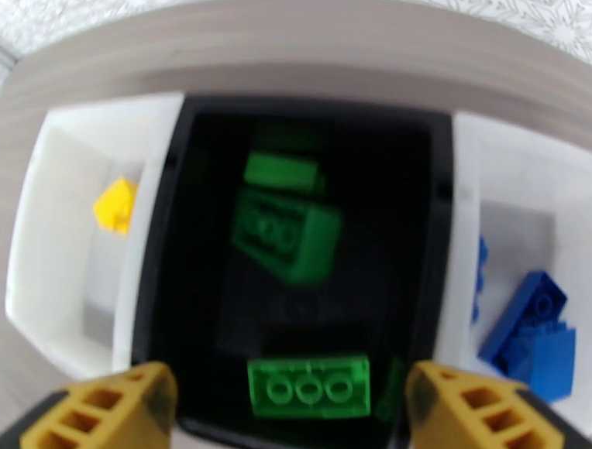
Question: Report the depth value at the surface at (263,312).
Answer: 188 mm

Question: Next, the distance between the surface at (167,442) and the surface at (535,272).
Answer: 203 mm

Question: Find the depth of the surface at (490,368).
Answer: 159 mm

Question: Do you think the surface at (167,442) or the surface at (199,4) is closer to the camera?
Answer: The surface at (167,442)

Question: How far does the surface at (323,40) lie from the point of view of this shot?
Answer: 223 mm

Question: What's the camera's distance to the surface at (212,73)?
Answer: 233 mm

Question: Looking at this photo, what's the depth of the surface at (535,272)?
Answer: 152 mm

